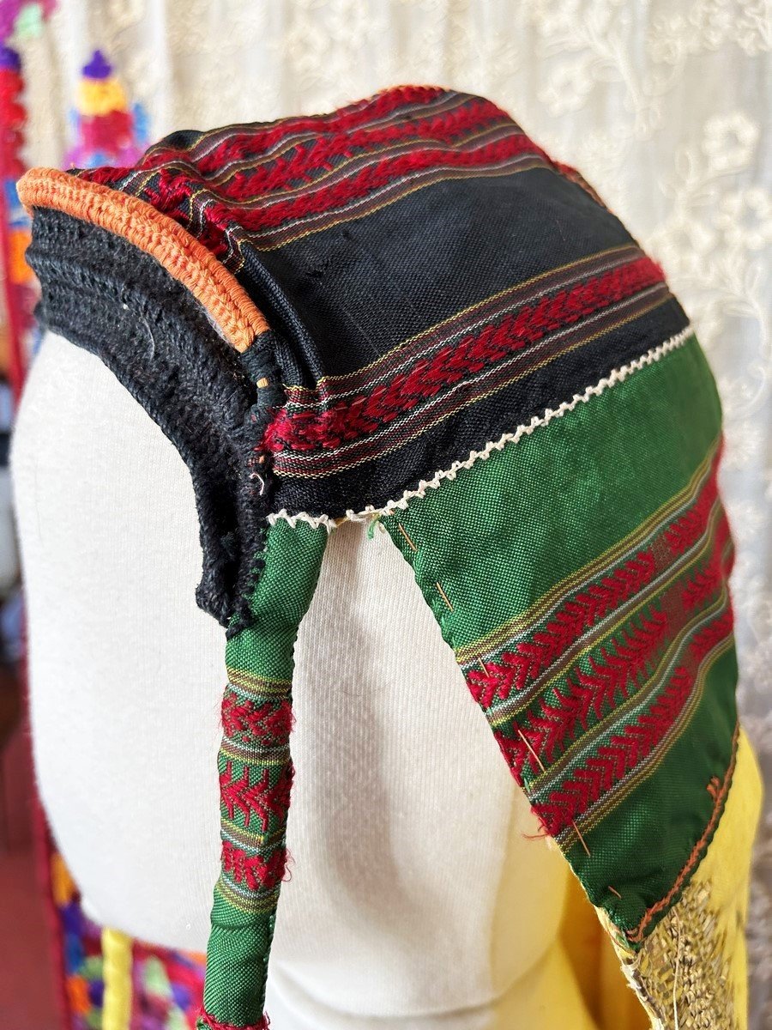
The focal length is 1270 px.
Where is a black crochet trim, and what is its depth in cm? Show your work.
Position in the image: (171, 385)
Endpoints: (61, 212), (249, 617)
Apparent size = √((249 - 61)² + (617 - 212)²) = 447 px
True size ≈ 15.0 cm
Distance from the camera = focal length · true size / apparent size = 1270 · 15.0 / 447 = 42.6 cm
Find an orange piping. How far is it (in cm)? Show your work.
Position in the image: (153, 242)
Endpoints: (33, 168), (268, 326)
Apparent size = √((268 - 33)² + (326 - 168)²) = 283 px
True size ≈ 9.3 cm
Distance from the camera = focal length · true size / apparent size = 1270 · 9.3 / 283 = 41.7 cm
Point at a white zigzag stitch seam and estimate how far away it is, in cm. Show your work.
Position in the image: (490, 446)
Endpoints: (271, 524), (690, 335)
Apparent size = √((690 - 271)² + (524 - 335)²) = 460 px
True size ≈ 15.8 cm
Distance from the camera = focal length · true size / apparent size = 1270 · 15.8 / 460 = 43.6 cm
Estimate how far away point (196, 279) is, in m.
0.41
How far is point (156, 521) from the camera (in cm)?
45.8
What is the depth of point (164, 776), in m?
0.49
